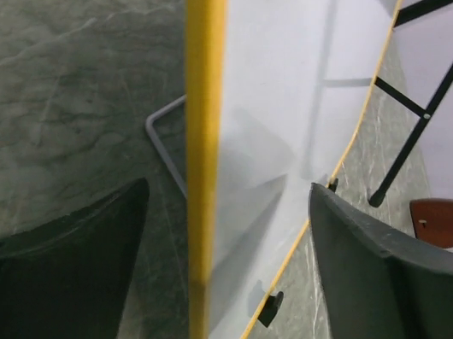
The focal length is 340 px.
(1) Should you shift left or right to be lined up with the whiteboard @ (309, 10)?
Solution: right
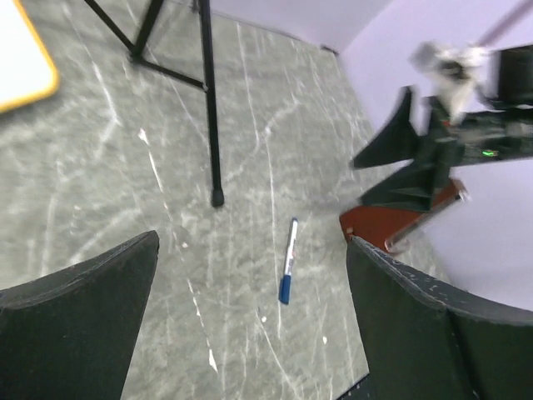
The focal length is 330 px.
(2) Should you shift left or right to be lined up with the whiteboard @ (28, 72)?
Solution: left
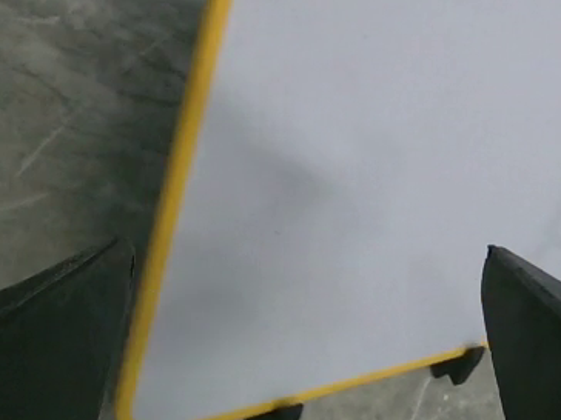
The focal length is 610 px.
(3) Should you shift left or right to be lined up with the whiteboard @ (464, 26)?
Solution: right
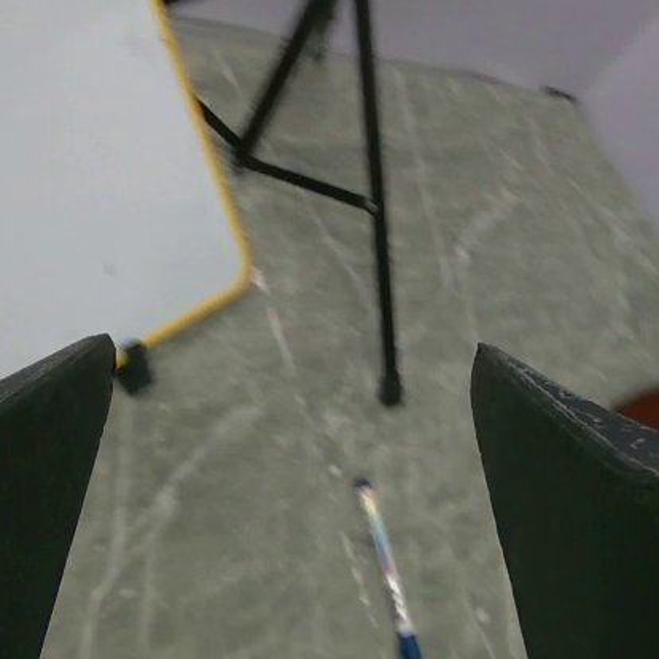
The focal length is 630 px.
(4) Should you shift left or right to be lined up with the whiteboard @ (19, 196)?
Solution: left
